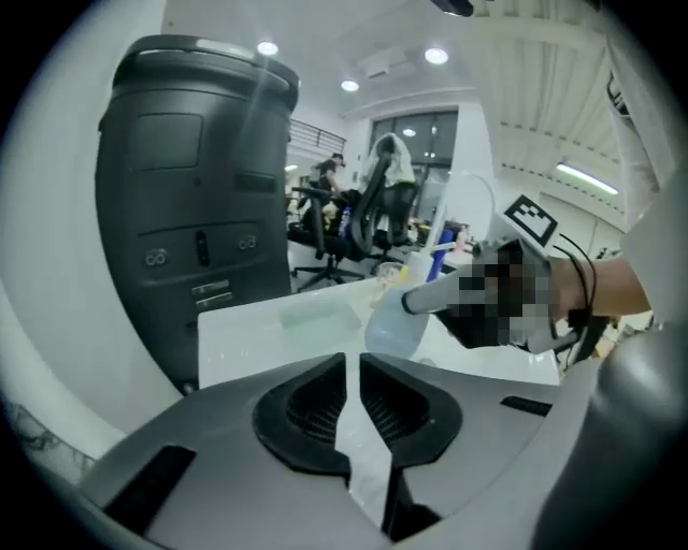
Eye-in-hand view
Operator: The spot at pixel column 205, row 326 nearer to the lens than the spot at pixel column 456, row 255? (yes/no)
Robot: yes
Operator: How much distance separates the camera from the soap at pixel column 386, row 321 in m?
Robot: 0.166 m
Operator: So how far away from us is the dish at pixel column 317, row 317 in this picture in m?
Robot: 0.249 m
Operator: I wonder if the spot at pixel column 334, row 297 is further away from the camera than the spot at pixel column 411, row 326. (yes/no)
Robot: yes
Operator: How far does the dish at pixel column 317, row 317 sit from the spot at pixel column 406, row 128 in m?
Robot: 6.467 m
